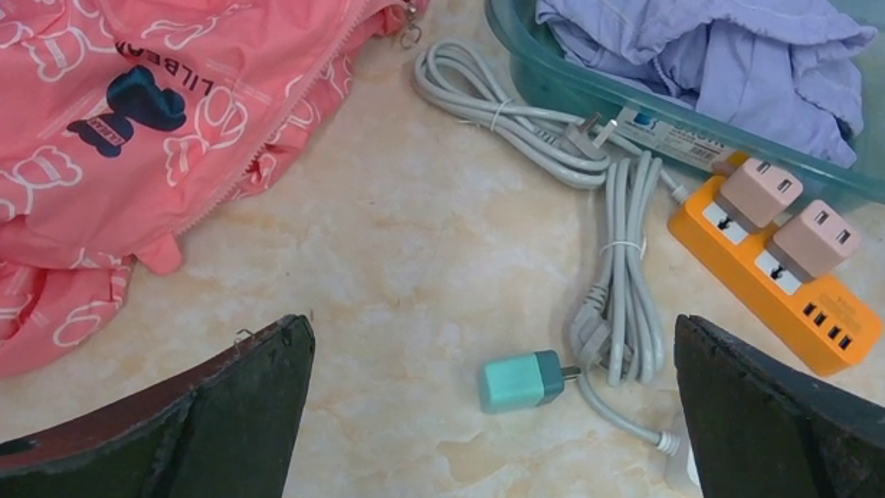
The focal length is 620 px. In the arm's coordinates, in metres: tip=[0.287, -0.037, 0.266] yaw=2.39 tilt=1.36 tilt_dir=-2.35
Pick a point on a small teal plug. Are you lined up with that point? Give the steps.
Small teal plug: at (521, 380)
Going straight down, the gripper lands at: (432, 482)
Gap right in the image ≈ 0.046 m
Gap up in the image ≈ 0.051 m
Image right, in the arm's axes = (cos(yaw), sin(yaw)) = (cos(2.39), sin(2.39)) = (-0.731, 0.683)
Image up, in the arm's axes = (-sin(yaw), cos(yaw)) = (-0.683, -0.731)
Move = gap right × image right + gap up × image up = 0.046 × (-0.731, 0.683) + 0.051 × (-0.683, -0.731) = (-0.068, -0.006) m
New position = tip + move = (0.287, -0.037) + (-0.068, -0.006) = (0.219, -0.043) m
Length of the move = √((-0.068)² + (-0.006)²) = 0.068 m
Lined up (within 0.02 m)? 0.068 ≥ 0.02, so no
